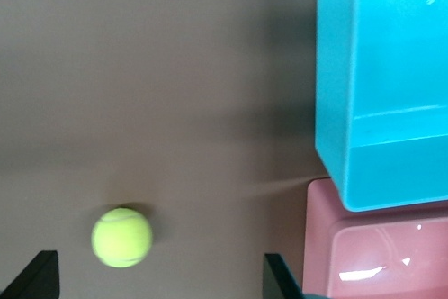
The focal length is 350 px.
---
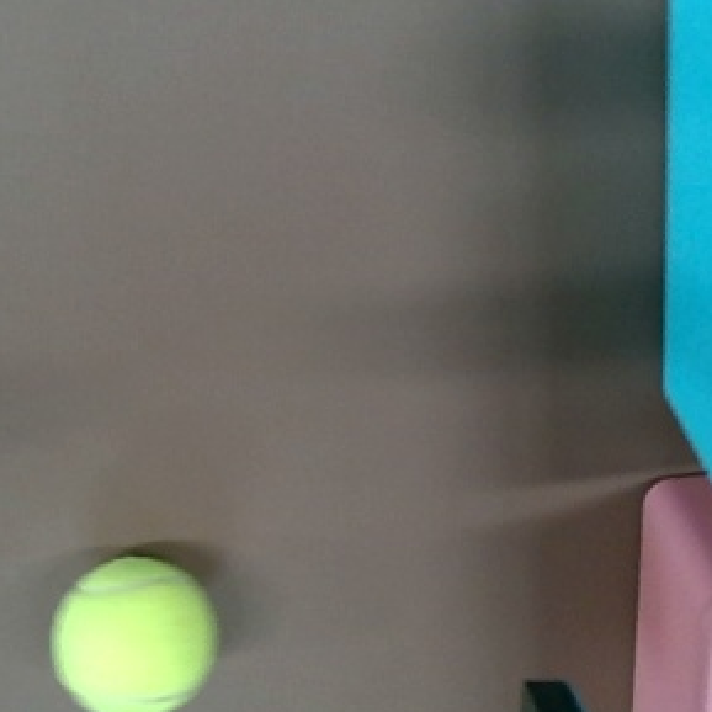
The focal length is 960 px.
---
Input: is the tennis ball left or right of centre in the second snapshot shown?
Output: left
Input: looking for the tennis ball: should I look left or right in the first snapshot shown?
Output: left
